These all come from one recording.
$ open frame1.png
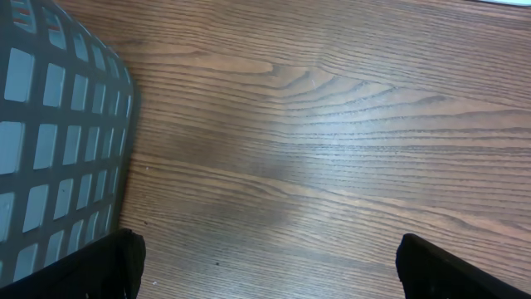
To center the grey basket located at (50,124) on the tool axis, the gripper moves 12.4 centimeters left and 1.8 centimeters up.
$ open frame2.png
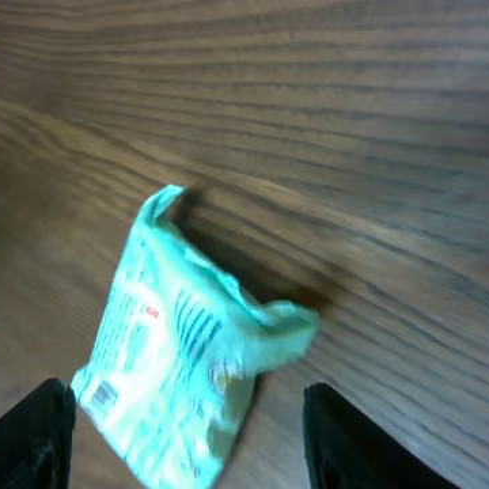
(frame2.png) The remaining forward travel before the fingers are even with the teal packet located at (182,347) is 4.6 centimeters.
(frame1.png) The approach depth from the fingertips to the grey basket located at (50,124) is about 7.4 centimeters.
